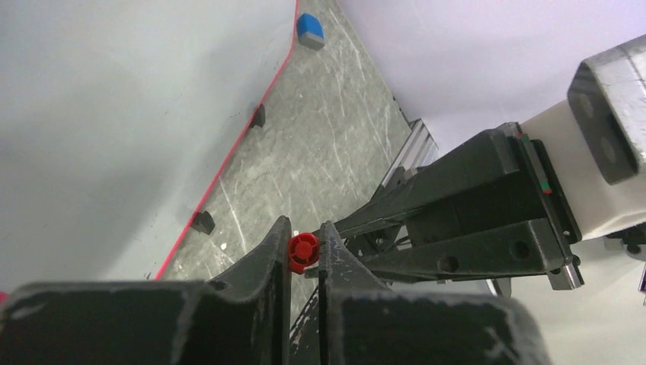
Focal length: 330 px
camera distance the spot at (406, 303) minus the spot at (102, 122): -0.122m
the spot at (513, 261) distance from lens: 0.139m
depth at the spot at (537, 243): 0.132m
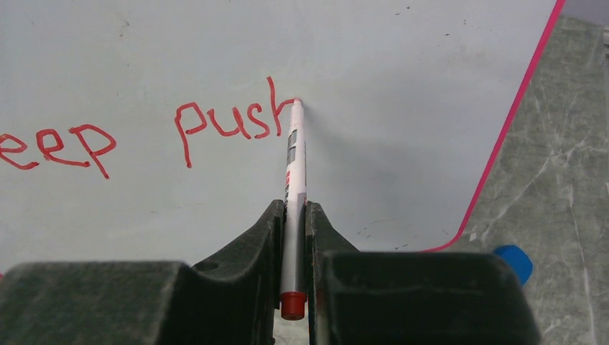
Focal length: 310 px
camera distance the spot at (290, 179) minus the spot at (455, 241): -0.232m
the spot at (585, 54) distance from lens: 0.477m
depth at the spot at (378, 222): 0.303m
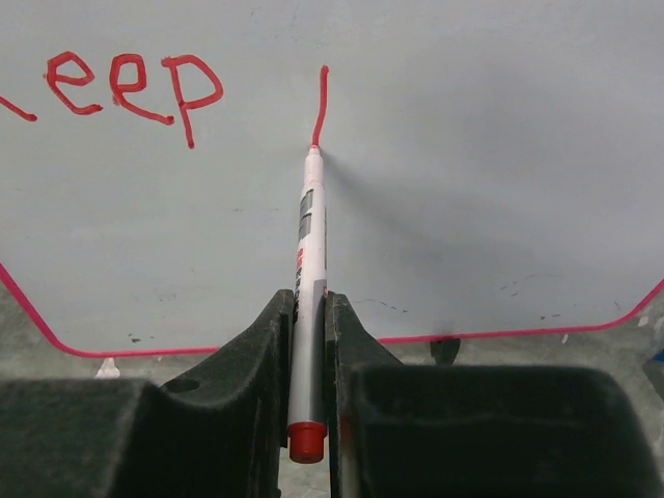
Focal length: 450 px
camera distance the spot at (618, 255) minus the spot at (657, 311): -0.099m
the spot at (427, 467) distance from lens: 0.031m
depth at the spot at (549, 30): 0.170m
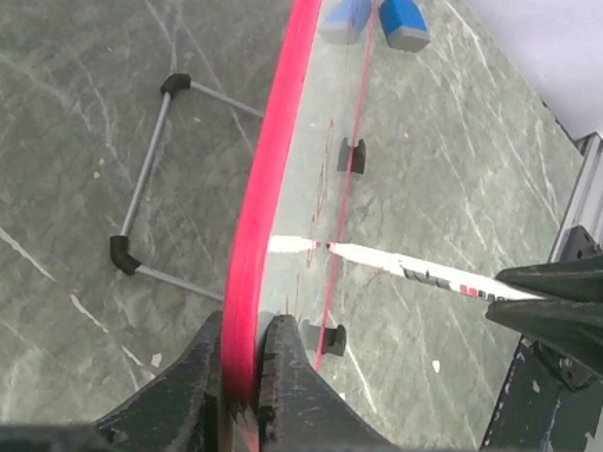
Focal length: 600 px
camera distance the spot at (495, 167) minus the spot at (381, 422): 0.208m
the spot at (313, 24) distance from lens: 0.127m
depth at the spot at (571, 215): 0.705m
